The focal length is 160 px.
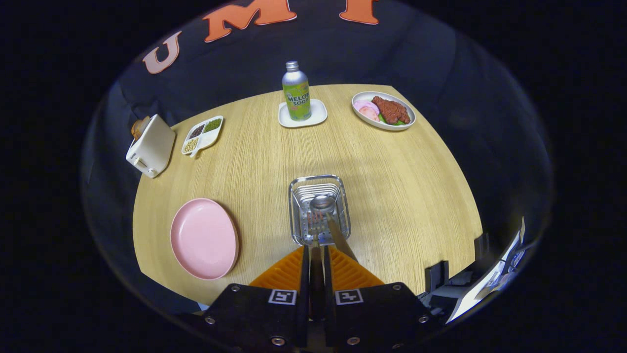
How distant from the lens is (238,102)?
57.1cm

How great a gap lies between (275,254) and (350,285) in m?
0.229

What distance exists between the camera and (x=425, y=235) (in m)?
0.247

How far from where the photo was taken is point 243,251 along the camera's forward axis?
26.6cm

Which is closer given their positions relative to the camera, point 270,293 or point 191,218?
point 270,293

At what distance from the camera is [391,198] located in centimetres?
30.0

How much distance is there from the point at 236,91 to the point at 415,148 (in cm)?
79.1

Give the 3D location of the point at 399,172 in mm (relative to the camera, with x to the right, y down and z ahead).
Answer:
(195, -12, 330)

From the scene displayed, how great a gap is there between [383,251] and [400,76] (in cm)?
85.0

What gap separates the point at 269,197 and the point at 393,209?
0.838 ft

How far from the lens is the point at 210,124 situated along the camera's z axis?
1.561ft

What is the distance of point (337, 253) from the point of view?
0.116 metres

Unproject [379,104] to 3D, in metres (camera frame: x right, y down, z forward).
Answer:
(0.201, -0.260, 0.428)

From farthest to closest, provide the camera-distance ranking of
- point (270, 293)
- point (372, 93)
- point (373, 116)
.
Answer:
point (372, 93) → point (373, 116) → point (270, 293)

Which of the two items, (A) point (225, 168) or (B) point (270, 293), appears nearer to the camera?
(B) point (270, 293)

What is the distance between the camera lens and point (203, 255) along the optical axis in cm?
25.4

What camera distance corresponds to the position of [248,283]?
22.9 centimetres
